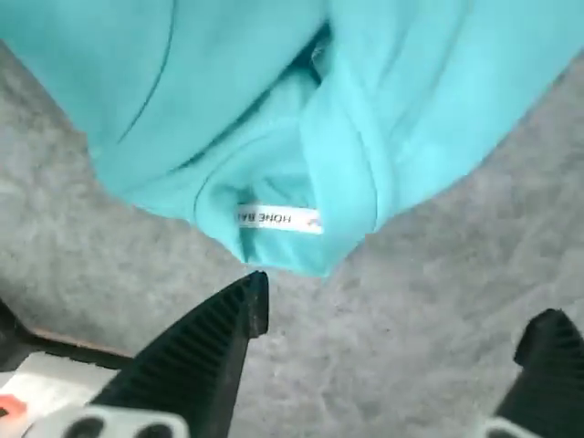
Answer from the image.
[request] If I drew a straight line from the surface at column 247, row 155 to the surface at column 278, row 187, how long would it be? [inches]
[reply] 0.7in
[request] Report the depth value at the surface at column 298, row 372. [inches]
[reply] 9.1in
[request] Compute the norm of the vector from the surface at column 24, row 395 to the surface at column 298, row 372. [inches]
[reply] 6.3in
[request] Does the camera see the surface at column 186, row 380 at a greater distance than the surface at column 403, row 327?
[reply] no
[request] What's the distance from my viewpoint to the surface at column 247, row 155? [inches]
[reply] 5.9in
